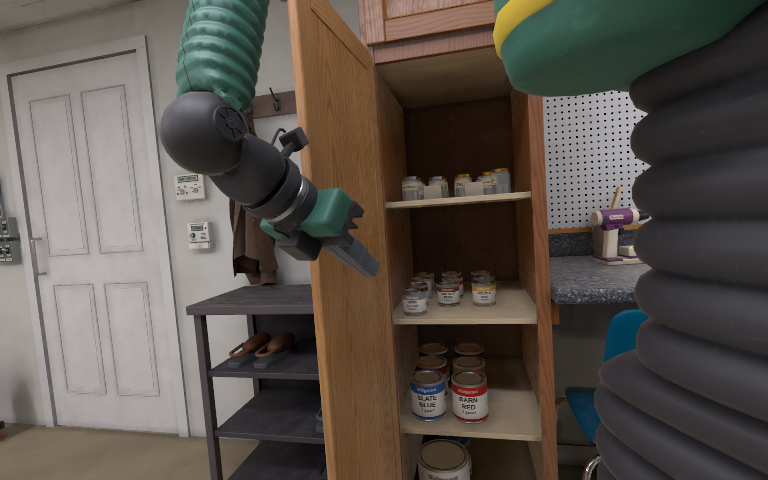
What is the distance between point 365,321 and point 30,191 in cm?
238.7

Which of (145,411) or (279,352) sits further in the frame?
(145,411)

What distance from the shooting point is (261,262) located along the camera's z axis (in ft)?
5.558

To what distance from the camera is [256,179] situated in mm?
349

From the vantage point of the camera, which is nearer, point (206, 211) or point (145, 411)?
point (206, 211)

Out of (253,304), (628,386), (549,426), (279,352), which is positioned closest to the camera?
(628,386)

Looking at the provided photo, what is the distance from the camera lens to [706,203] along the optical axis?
0.280 m

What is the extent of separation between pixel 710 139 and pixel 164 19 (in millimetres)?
2316

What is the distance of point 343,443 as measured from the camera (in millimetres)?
727

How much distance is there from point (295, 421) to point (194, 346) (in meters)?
0.784

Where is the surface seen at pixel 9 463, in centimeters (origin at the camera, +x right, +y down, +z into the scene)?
(-188.3, 112.3, 192.6)

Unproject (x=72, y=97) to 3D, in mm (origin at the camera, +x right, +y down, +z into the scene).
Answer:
(-1669, -764, 2054)

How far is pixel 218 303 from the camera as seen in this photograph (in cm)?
150.2

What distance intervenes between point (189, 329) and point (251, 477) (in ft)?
2.644

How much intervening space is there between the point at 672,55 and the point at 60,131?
271.2 cm

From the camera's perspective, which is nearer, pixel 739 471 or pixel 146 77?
pixel 739 471

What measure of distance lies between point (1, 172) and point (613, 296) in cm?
308.2

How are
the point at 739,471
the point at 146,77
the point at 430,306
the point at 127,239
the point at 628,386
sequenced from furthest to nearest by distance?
1. the point at 127,239
2. the point at 146,77
3. the point at 430,306
4. the point at 628,386
5. the point at 739,471

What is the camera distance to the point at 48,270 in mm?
2191

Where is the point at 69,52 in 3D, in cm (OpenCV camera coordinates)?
(-165.1, -98.5, 201.2)

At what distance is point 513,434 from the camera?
1.102 meters

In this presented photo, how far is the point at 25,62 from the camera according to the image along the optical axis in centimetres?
208.1

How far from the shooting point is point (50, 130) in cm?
210.1
